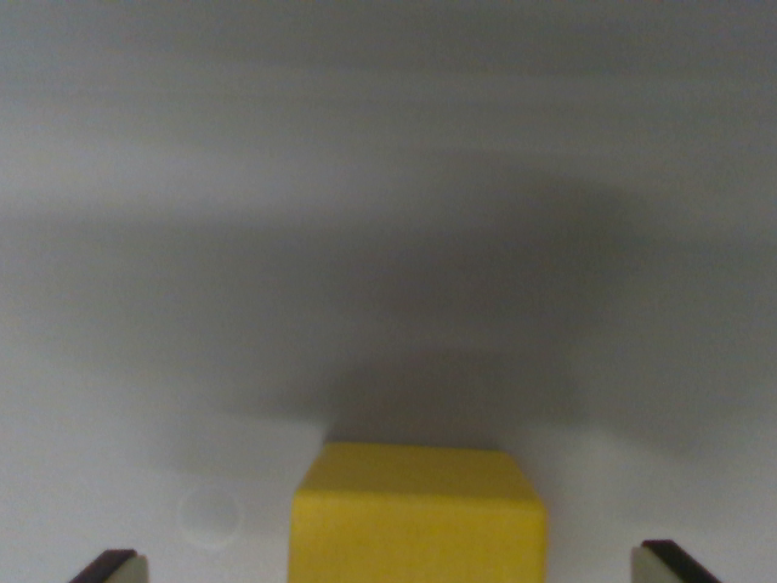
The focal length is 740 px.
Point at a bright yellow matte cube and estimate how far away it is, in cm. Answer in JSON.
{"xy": [418, 518], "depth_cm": 12.9}
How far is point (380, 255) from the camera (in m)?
0.17
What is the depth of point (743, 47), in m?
0.17
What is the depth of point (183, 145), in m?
0.17
